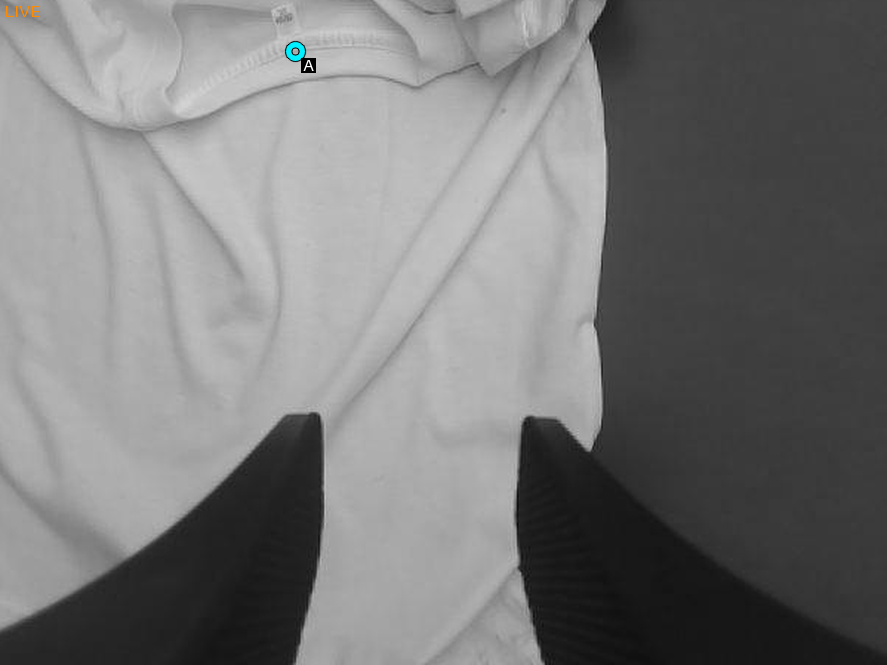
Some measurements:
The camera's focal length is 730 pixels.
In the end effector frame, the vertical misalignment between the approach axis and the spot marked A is 45 mm up.
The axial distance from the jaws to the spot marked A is 329 mm.
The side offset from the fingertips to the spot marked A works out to 68 mm left.
